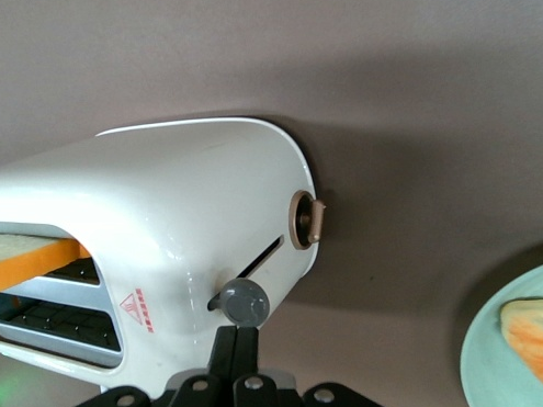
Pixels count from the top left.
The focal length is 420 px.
The camera is separated from point (284, 75) by 30 centimeters.
Between point (284, 75) and point (335, 144), the distance is 6 centimeters.
Point (368, 127) sits 29 centimeters from the camera.
In this image, the depth of point (201, 176) is roughly 22 centimeters.
Ranking point (89, 396) and point (30, 214) by depth, the farther comes out as point (89, 396).
